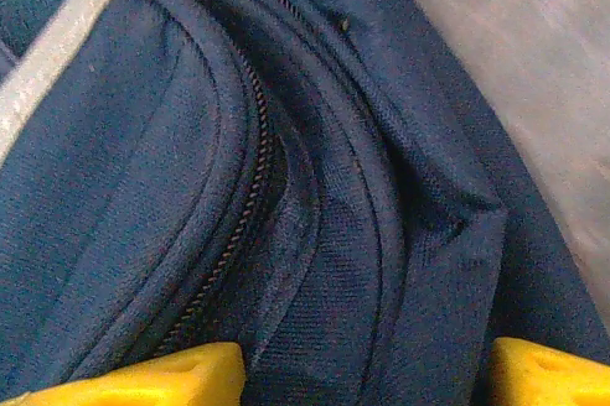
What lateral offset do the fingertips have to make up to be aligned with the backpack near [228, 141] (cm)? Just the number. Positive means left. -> 2.6
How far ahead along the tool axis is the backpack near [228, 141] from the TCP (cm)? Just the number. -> 1.8
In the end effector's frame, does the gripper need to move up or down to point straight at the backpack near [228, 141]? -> up
